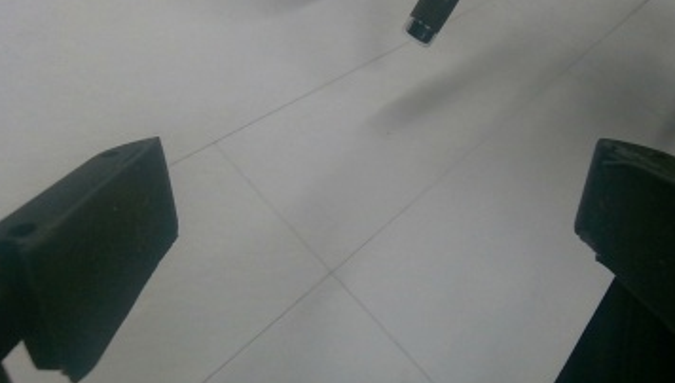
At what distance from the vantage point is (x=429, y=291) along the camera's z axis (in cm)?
20.3

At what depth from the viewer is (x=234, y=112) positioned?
23.4cm

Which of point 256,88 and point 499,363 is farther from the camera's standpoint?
point 256,88

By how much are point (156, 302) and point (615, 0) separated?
509mm

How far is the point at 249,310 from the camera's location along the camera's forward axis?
179 millimetres

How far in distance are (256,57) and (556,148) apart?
8.29 inches

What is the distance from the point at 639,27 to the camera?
0.404 meters

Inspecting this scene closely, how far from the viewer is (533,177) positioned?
26.0cm

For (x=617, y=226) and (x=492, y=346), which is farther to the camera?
(x=492, y=346)

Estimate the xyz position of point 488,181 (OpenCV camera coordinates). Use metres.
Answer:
(0.093, -0.006, 0.250)

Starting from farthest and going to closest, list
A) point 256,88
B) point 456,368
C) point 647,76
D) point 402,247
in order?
point 647,76 → point 256,88 → point 402,247 → point 456,368

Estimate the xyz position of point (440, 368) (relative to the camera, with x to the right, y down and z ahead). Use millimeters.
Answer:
(47, 80, 184)

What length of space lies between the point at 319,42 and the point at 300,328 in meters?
0.191

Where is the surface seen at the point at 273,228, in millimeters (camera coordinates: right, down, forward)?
(-31, 18, 202)

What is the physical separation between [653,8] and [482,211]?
15.23 inches

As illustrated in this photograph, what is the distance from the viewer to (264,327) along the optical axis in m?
0.177

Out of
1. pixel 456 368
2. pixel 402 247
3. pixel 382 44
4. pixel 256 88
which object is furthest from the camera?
pixel 382 44

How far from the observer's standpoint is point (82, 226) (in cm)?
6.3

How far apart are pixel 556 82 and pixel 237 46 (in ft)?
0.802

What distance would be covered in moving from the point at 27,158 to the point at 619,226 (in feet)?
0.754

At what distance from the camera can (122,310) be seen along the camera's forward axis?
0.236 feet

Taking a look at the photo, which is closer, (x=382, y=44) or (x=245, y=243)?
(x=245, y=243)

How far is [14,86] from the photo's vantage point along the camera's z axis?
21.1cm
